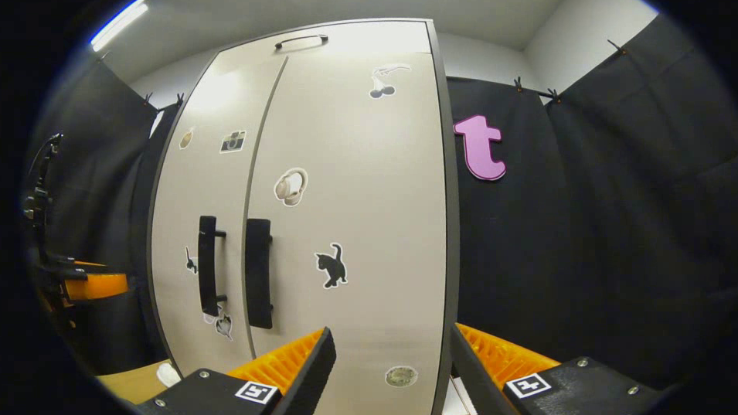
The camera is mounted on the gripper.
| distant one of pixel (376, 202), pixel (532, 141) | Pixel (532, 141) |
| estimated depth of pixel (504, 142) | 0.812 m |
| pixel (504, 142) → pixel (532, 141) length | 0.140 m |
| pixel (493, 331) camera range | 0.646 m |
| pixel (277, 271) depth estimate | 0.288 m |
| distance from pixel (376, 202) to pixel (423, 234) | 0.073 m |
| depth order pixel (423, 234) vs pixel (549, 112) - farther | Pixel (549, 112) |
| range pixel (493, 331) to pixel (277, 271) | 0.738 m |
